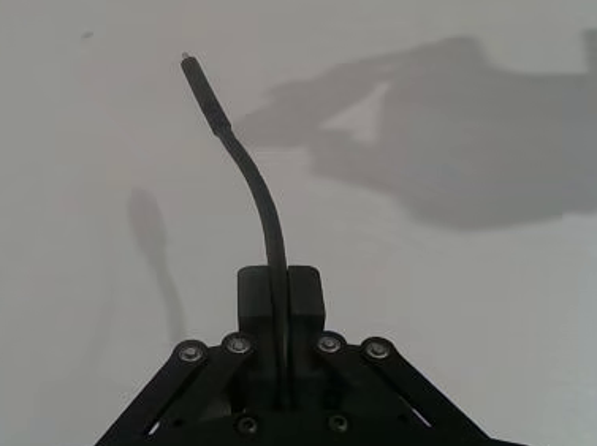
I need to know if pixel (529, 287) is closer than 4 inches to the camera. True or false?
false
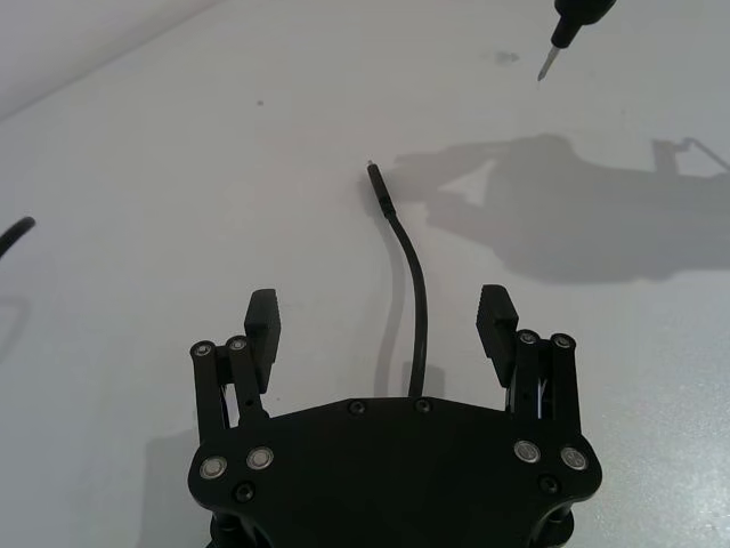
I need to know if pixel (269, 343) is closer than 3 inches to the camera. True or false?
false
